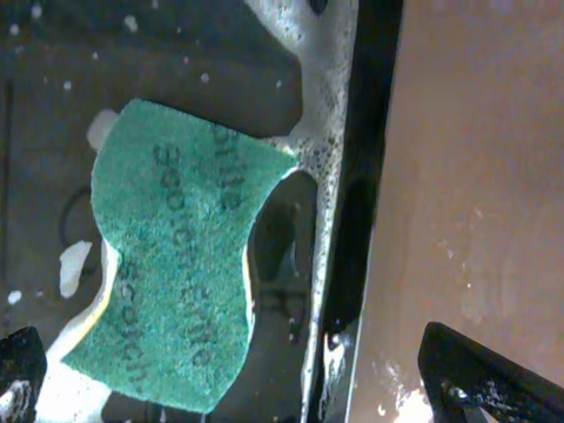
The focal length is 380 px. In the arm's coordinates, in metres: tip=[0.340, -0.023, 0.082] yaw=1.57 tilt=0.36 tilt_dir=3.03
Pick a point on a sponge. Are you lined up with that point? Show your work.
Sponge: pixel (181, 270)
Going straight down, the gripper lands at: (226, 282)
Offset right in the image ≈ -0.018 m
Offset up in the image ≈ 0.005 m
Image right, in the arm's axes = (cos(yaw), sin(yaw)) = (cos(1.57), sin(1.57)) = (0.001, 1.000)
Image up, in the arm's axes = (-sin(yaw), cos(yaw)) = (-1.000, 0.001)
Move = offset right × image right + offset up × image up = -0.018 × (0.001, 1.000) + 0.005 × (-1.000, 0.001) = (-0.005, -0.018) m
New position = tip + move = (0.340, -0.023) + (-0.005, -0.018) = (0.335, -0.041) m
Distance to move = √((-0.005)² + (-0.018)²) = 0.019 m
Lined up (within 0.02 m)? 0.019 < 0.02, so yes
